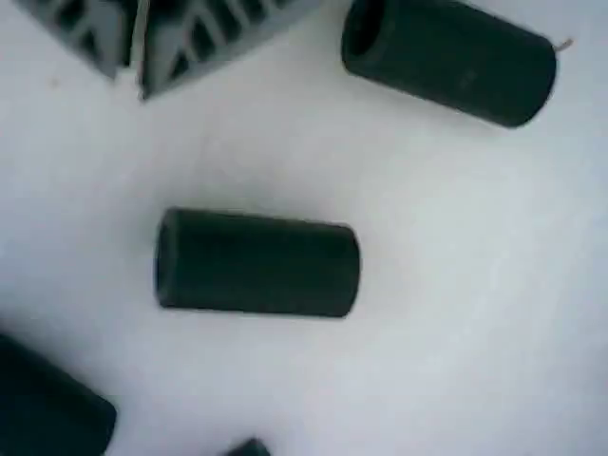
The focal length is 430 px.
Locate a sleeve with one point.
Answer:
(257, 261)

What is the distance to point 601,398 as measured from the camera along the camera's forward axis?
0.143m
